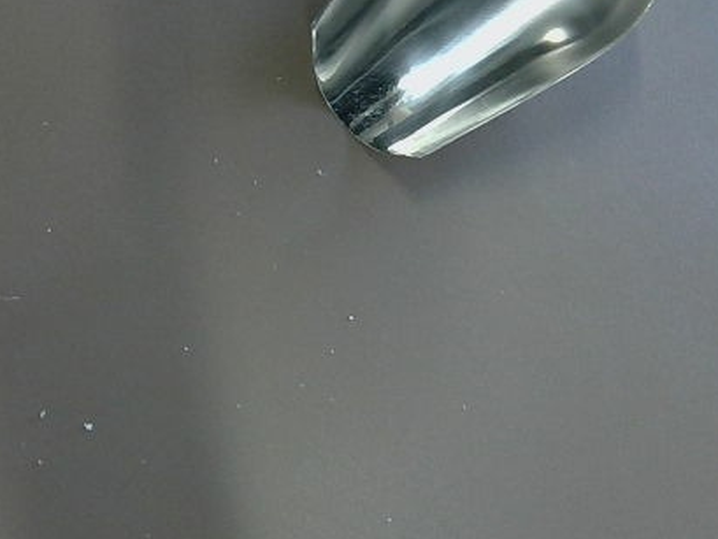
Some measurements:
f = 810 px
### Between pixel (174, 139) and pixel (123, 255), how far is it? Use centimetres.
approx 5.3 centimetres

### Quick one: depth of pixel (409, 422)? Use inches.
The depth is 13.7 inches.

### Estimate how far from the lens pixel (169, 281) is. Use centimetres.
About 34.0 centimetres from the camera.

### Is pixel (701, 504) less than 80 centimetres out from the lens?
Yep

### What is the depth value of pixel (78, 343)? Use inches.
It's about 13.4 inches away.

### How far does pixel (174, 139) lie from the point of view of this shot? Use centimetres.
33.8 centimetres.

